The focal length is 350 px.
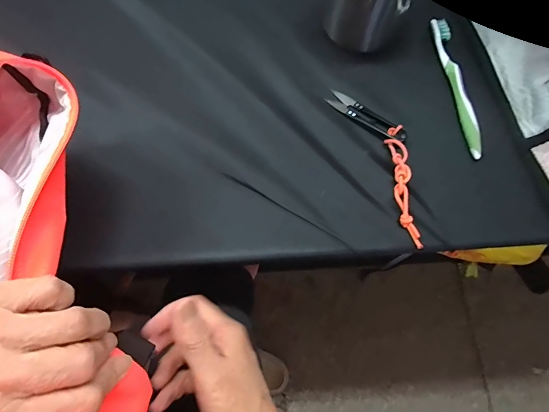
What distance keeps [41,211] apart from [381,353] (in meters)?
1.005

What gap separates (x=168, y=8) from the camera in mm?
512

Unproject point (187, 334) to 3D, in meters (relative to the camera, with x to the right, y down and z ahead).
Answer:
(-0.060, 0.089, 0.239)

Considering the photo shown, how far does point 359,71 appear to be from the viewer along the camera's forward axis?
16.79 inches

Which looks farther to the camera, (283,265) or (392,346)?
(392,346)

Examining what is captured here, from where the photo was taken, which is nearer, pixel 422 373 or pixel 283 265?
pixel 283 265

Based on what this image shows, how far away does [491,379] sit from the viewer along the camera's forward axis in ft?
3.287

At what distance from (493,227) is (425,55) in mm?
218

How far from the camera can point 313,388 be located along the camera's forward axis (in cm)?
97.6

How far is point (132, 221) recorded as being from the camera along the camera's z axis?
1.196 feet

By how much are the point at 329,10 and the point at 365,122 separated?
14.7 centimetres

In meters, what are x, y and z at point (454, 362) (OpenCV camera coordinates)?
(0.520, 0.449, 0.994)

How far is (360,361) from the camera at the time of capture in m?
1.007

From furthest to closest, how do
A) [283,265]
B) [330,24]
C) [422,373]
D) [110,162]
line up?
[422,373] → [283,265] → [330,24] → [110,162]

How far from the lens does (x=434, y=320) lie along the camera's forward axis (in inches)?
40.54

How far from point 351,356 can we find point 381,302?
0.594 ft

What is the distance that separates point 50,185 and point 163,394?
18.8 centimetres

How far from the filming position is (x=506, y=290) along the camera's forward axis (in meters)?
0.998

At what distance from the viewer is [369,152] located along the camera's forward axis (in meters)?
0.374

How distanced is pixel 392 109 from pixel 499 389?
1.004 metres

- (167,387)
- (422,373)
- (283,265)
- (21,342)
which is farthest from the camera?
(422,373)

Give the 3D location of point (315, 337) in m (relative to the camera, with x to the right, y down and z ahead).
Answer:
(0.122, 0.386, 1.016)

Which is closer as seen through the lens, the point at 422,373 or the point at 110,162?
the point at 110,162
